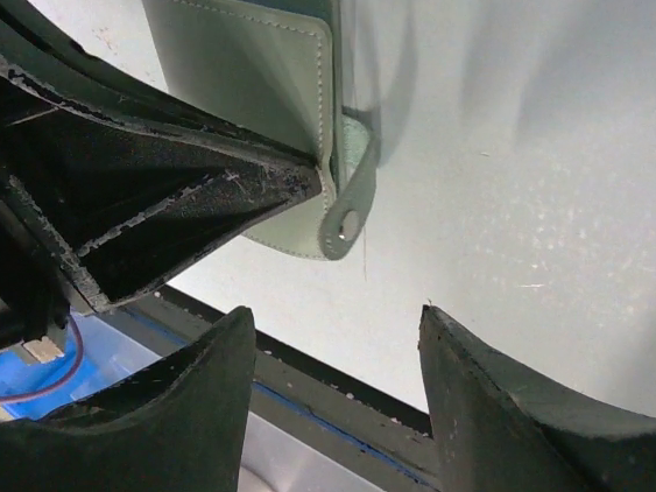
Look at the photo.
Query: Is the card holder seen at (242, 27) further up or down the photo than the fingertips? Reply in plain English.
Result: In the photo, the card holder seen at (242, 27) appears further up.
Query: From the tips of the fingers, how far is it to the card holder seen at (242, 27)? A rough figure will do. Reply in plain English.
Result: Measured from the fingertips, the card holder seen at (242, 27) is 10 centimetres away.
